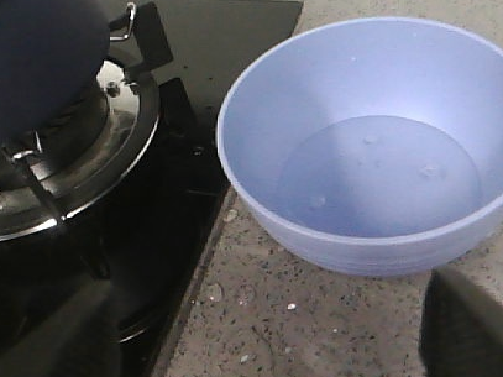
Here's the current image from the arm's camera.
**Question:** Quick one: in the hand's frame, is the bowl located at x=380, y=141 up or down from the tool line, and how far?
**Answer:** Down 4.4cm

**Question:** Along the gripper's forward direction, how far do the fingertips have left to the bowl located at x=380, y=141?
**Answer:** Around 22.8cm

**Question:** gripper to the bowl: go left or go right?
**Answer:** Right

